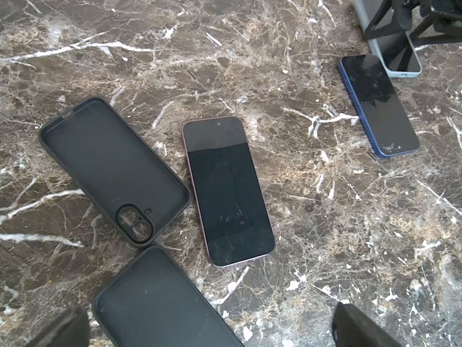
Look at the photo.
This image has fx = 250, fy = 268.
**Question:** Estimate the sideways and vertical offset of the blue-edged phone located at [385, 120] from the gripper's line of sight. Use a full sentence.
**Answer:** Lining the jaws up with the blue-edged phone located at [385, 120] requires a translation of 23.7 centimeters to the right and 0.6 centimeters up.

**Question:** Need the vertical delta between the gripper's pointing axis and the black phone case located at [176, 343] in tool coordinates. Use a full sentence.
**Answer:** Viewed through the wrist-mounted camera, the black phone case located at [176, 343] is displaced vertically from the gripper's boresight by 12.3 centimeters down.

**Question:** find the forward offset of the black phone case located at [176, 343] from the fingertips along the approach axis
Use a full sentence.
**Answer:** Projected onto the approach axis, the distance from the fingertips to the black phone case located at [176, 343] comes to 7.0 centimeters.

**Question:** How far across, left or right, is the black phone case located at [176, 343] from the jaws? Use a full sentence.
**Answer:** The side offset from the fingertips to the black phone case located at [176, 343] works out to 2.8 centimeters to the left.

**Question:** How much left-right adjustment before the fingers are lined up with the maroon-edged phone located at [238, 234]? Use a full sentence.
**Answer:** The off-center distance of the maroon-edged phone located at [238, 234] from the gripper centerline is 2.9 centimeters to the right.

